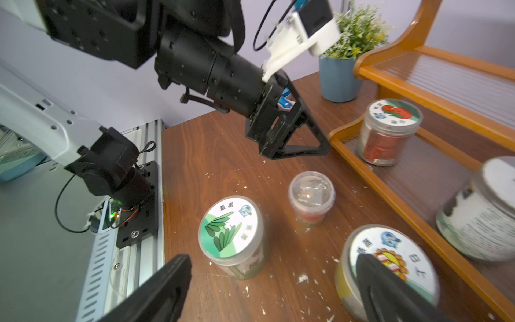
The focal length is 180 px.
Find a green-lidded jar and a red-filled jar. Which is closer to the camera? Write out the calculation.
Green-lidded jar: at (233, 243), depth ≈ 22.6 cm
Red-filled jar: at (392, 121), depth ≈ 29.9 cm
Depths: 22.6 < 29.9
Closer: green-lidded jar
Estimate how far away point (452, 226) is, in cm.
24.7
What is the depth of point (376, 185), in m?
0.324
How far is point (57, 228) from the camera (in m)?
0.386
